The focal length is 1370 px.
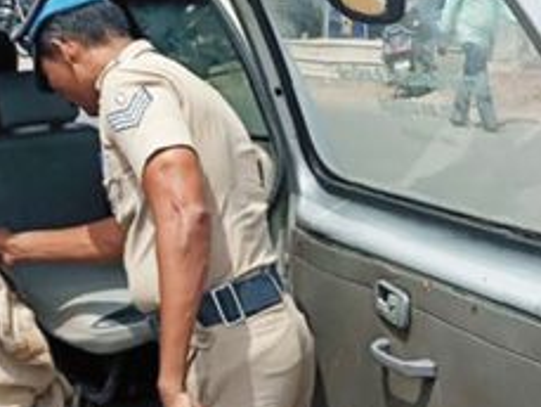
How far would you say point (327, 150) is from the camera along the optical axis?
10.9ft

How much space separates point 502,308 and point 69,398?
4.43ft

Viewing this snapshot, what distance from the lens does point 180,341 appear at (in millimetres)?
2644

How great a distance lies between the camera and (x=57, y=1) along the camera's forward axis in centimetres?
284

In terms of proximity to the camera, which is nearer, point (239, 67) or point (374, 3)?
point (374, 3)

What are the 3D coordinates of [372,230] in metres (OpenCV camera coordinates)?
(0.22, 0.06, 2.98)

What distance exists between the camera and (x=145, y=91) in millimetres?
2730

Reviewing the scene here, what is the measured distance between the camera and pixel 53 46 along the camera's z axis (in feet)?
9.37

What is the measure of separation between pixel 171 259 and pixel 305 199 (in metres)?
0.70

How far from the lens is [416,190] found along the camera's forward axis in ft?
9.81

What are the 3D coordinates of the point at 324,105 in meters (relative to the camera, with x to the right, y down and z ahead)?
(0.13, -0.24, 3.35)

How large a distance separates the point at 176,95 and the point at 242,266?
38cm

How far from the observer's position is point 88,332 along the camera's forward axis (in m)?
3.22

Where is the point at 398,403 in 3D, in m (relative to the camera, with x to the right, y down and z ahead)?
(0.26, 0.40, 2.80)

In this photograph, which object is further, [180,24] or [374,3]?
[180,24]

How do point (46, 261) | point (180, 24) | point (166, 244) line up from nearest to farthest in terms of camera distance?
1. point (166, 244)
2. point (46, 261)
3. point (180, 24)

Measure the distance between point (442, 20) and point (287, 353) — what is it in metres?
0.75

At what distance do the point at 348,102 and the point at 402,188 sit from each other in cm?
33

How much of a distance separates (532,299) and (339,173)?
942 mm

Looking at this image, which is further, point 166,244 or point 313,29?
point 313,29

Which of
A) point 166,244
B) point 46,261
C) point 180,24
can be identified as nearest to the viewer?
point 166,244

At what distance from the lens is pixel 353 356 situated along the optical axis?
2944mm

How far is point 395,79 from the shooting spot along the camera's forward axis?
3013 mm
